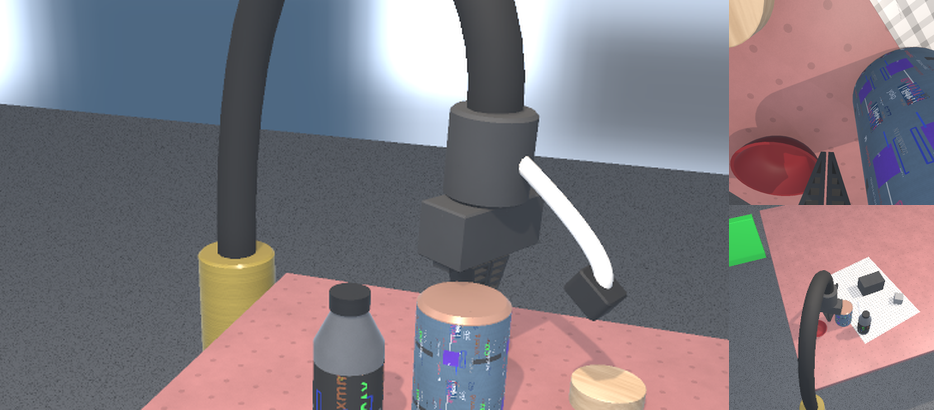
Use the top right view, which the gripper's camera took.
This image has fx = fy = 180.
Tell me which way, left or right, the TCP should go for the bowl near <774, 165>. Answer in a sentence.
The bowl near <774, 165> lies to the gripper's left.
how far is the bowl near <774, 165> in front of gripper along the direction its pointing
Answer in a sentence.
The gripper's remaining advance to be level with the bowl near <774, 165> is 3.4 centimetres.
